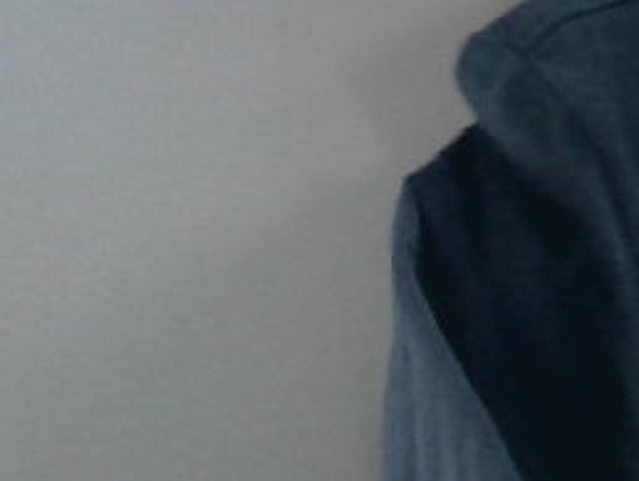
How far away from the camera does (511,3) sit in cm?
25.7

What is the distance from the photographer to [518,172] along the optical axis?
9.89 inches

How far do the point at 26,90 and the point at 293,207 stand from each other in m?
0.06

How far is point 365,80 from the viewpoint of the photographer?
0.802 feet

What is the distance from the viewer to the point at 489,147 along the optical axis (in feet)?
0.82

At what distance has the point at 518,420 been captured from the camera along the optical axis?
233 millimetres

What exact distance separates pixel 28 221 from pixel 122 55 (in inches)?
1.58

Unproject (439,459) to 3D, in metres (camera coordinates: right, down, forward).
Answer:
(0.020, 0.037, 0.193)

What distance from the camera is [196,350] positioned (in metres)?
0.22

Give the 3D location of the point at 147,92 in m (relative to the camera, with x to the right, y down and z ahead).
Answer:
(-0.034, -0.030, 0.242)

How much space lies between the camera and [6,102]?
24.1cm

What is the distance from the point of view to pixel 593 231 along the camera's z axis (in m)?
0.25

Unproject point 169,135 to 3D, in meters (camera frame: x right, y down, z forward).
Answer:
(-0.029, -0.021, 0.238)

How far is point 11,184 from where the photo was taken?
0.765 ft

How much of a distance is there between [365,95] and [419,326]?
0.06 metres

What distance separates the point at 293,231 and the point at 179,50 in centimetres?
4.7
